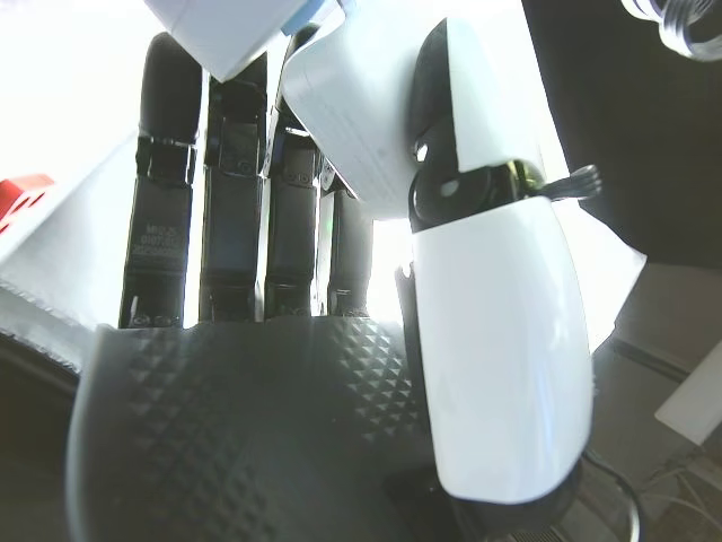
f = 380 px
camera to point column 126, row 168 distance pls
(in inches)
14.9
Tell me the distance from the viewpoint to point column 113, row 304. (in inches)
17.1
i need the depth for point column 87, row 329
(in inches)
17.2
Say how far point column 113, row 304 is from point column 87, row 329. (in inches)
1.8
